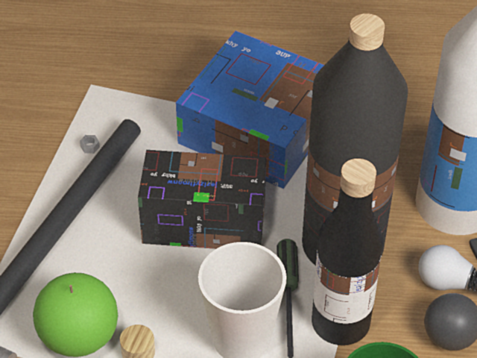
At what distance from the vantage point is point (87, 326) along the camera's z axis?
117.0cm

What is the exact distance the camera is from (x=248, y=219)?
126.4cm

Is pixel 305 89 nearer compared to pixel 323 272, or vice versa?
pixel 323 272

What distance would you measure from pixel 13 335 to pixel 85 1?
504 mm

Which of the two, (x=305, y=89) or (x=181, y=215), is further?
(x=305, y=89)

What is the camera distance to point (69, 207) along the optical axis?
1313 mm

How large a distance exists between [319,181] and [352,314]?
0.132 metres

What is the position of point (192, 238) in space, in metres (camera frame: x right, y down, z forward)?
(-0.048, 0.062, 1.296)

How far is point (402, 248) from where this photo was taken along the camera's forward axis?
1.311 meters

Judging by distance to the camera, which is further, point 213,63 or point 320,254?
point 213,63

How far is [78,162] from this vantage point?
1.386 metres

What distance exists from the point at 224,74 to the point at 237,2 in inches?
8.42

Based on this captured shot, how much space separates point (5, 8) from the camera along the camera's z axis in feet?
5.103

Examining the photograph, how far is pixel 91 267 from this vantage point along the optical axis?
129.2 centimetres

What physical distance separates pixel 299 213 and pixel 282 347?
0.172 metres

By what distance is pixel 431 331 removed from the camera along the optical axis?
3.950ft

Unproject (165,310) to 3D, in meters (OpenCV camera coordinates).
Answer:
(-0.075, 0.134, 1.257)
